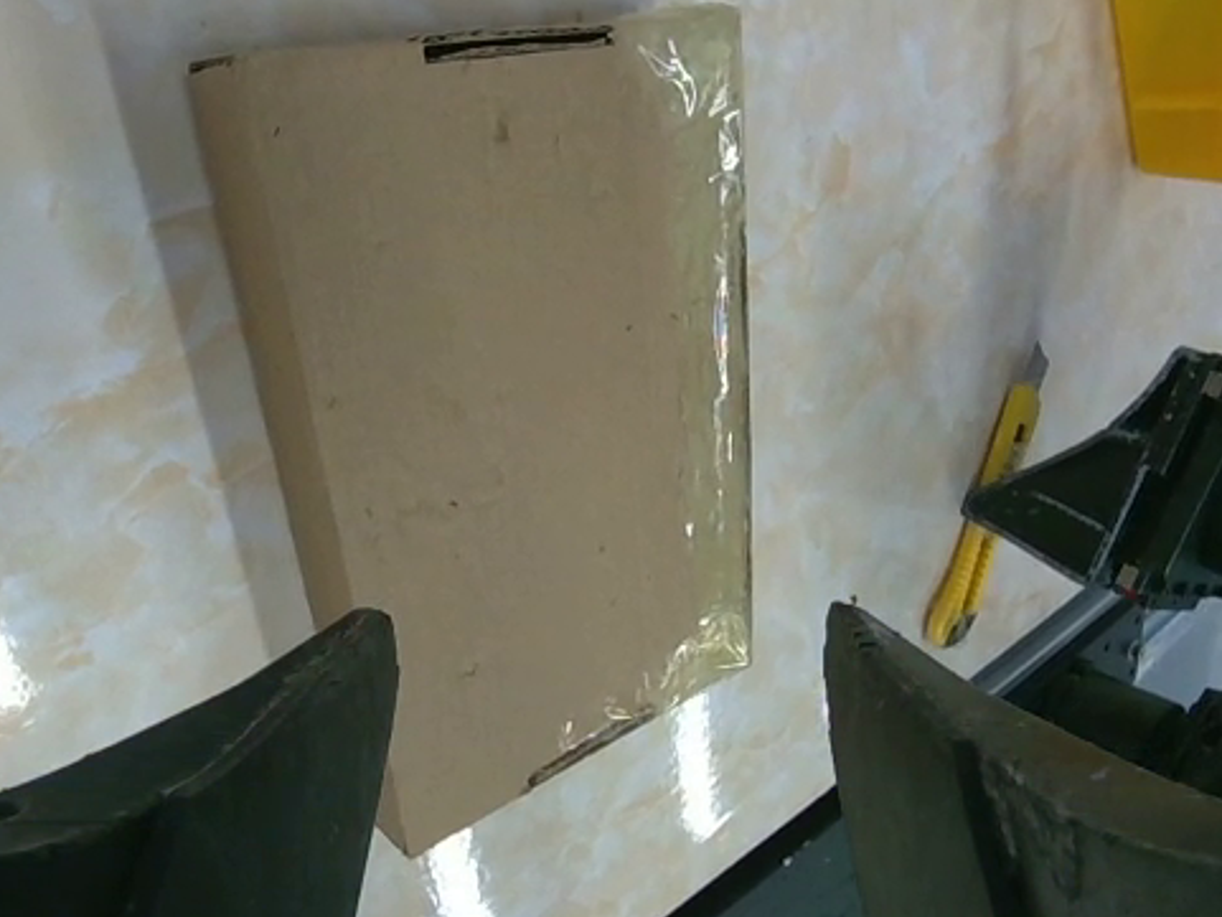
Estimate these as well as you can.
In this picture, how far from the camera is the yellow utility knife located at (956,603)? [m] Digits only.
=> 0.471
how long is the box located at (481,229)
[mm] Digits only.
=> 196
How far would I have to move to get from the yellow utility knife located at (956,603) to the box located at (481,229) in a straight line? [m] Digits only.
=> 0.334
